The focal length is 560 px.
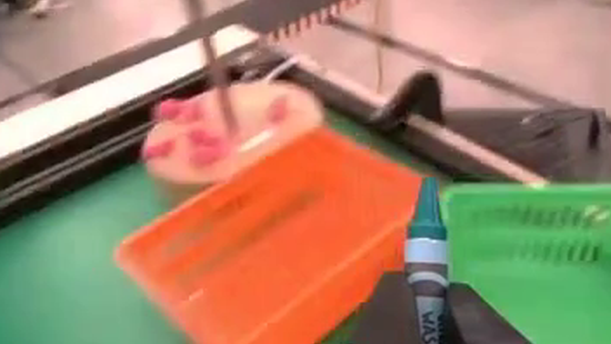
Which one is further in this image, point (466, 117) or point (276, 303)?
point (466, 117)

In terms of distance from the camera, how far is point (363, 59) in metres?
2.387

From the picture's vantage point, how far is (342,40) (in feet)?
8.460

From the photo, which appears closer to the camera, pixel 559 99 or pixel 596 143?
pixel 596 143

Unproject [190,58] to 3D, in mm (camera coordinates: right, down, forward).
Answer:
(-118, -118, 619)

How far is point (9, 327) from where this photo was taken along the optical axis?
0.385 metres

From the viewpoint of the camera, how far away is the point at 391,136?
1.481 ft

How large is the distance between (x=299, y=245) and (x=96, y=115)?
0.265m

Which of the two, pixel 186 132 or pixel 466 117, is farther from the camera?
pixel 466 117

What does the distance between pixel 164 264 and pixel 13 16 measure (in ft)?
10.760

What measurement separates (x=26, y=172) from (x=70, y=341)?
0.185 meters

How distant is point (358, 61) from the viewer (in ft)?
7.810

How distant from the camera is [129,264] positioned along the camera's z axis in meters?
0.318

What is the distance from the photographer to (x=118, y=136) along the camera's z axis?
0.514 meters

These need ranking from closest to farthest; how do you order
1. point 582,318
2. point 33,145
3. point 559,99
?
point 582,318 → point 33,145 → point 559,99

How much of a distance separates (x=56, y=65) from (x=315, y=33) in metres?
1.118

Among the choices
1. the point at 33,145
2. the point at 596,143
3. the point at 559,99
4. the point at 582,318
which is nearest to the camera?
the point at 582,318

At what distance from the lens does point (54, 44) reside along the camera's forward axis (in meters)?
2.764

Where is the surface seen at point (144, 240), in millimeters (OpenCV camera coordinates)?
(-90, 40, 334)

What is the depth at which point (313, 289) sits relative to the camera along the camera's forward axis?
0.289 metres

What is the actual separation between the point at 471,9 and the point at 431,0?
9.09 inches

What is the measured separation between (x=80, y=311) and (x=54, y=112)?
0.847 ft

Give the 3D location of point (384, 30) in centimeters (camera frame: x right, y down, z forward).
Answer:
(37.0, -64.4, 261.1)
